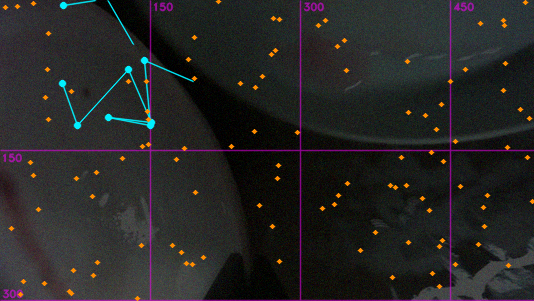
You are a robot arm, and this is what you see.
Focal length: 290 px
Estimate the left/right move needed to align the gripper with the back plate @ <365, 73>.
Right: 0.041 m
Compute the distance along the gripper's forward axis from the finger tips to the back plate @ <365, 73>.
0.033 m
